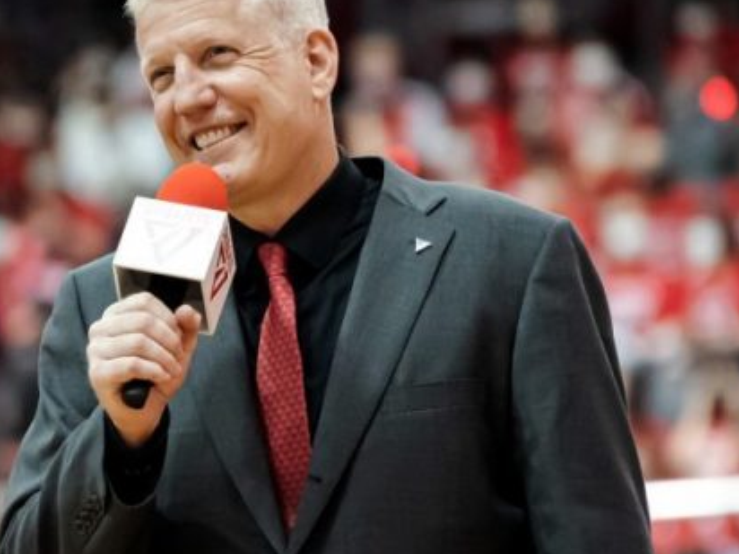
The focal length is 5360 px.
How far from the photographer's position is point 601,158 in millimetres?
24882

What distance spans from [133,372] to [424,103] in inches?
902

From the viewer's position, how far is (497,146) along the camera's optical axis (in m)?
26.1

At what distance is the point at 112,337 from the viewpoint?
4.58m

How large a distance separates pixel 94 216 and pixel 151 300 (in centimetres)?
2114

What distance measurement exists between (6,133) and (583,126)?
10.9 feet

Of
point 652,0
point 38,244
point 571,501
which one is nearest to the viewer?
point 571,501

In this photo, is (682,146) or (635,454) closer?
(635,454)

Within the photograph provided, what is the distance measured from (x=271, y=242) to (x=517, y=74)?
77.4 feet

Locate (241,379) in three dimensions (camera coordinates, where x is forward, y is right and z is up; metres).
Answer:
(5.07, -0.12, -0.10)

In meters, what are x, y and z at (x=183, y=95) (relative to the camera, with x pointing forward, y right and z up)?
(5.06, -0.18, 0.17)

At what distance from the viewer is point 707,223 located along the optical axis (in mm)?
23046

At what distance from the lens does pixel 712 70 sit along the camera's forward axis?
26814 mm

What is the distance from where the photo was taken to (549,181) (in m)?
24.4

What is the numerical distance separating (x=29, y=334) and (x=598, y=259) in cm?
250

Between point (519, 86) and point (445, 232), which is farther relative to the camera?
point (519, 86)

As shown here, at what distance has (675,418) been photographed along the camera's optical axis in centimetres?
2028

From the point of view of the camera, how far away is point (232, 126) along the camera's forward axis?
16.8 ft

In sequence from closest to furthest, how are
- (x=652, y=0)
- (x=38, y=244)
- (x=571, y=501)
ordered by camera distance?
(x=571, y=501) → (x=38, y=244) → (x=652, y=0)

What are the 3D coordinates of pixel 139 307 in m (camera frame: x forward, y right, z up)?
(4.57, -0.20, -0.03)

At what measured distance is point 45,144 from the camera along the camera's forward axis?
27.8m

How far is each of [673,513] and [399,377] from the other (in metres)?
11.5

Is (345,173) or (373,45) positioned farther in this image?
(373,45)
